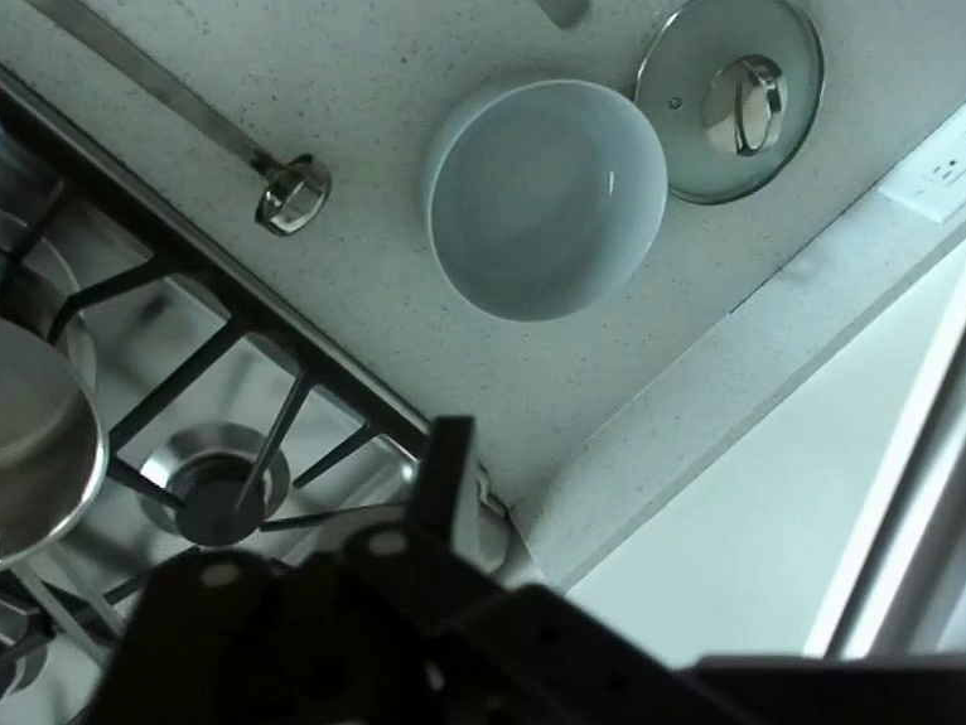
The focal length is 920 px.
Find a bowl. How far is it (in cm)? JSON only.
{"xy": [544, 174], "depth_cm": 67.9}
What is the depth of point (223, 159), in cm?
59.6
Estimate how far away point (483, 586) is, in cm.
10.5
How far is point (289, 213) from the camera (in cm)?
58.4
